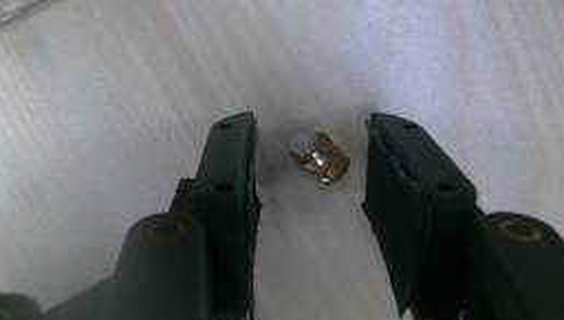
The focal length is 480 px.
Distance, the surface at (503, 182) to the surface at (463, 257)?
Measured in 3D, the distance from the surface at (503, 182) to the surface at (463, 257) is 52mm.
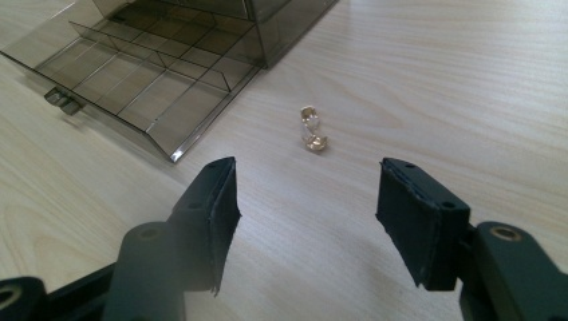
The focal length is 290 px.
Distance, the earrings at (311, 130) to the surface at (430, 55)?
Measured in 3D, the distance from the earrings at (311, 130) to the surface at (430, 55) is 103mm.
